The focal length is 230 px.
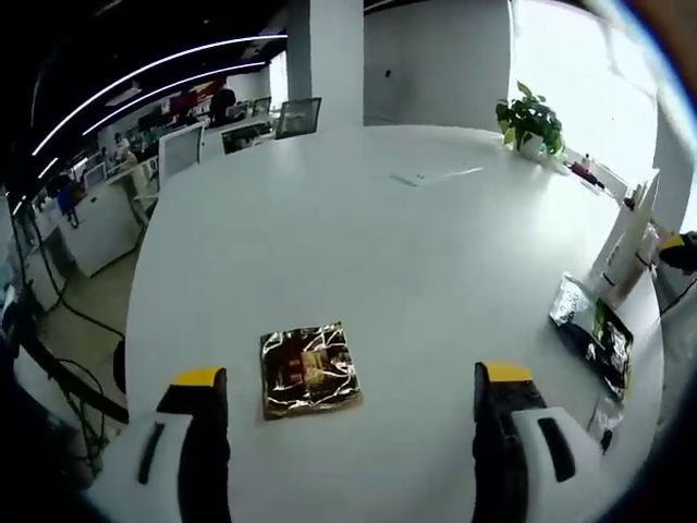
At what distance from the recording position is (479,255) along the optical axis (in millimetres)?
224

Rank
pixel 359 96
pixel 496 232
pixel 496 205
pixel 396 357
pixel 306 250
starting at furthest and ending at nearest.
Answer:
pixel 359 96, pixel 496 205, pixel 496 232, pixel 306 250, pixel 396 357

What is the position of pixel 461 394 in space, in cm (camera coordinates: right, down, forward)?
(7.1, 8.7, 11.9)

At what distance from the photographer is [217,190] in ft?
1.264

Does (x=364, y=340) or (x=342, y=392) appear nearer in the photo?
(x=342, y=392)

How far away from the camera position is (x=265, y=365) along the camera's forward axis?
5.40 inches

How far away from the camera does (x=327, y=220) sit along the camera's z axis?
10.84 inches

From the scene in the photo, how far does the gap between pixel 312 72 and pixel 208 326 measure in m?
2.731

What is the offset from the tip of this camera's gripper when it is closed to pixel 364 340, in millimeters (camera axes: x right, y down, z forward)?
(11, 5, 31)

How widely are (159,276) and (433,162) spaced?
0.555 m

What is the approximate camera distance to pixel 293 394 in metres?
0.122

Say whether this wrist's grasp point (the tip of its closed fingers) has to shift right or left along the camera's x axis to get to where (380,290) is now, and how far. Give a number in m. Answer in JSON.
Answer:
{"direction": "right", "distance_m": 0.026}

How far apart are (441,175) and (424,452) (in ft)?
1.436

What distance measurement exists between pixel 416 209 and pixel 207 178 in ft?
1.606

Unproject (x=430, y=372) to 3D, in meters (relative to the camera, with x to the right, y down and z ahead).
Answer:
(0.052, 0.073, 0.134)

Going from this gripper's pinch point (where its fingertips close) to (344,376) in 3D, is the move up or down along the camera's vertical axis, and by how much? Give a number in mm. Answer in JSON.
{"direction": "down", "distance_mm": 22}

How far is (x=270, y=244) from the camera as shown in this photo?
9.51 inches

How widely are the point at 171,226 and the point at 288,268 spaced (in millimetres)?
260

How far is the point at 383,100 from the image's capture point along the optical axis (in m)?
2.771

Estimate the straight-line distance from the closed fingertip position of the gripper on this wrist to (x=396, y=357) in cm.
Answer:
4.1

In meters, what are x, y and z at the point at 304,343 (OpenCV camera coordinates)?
(-0.034, 0.057, 0.151)

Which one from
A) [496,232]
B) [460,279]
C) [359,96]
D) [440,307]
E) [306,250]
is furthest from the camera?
[359,96]

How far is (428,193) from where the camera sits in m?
0.337

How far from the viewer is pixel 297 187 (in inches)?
14.03

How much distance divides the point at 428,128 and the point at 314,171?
2.832ft

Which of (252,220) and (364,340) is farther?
(252,220)

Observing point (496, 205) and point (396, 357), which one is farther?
point (496, 205)
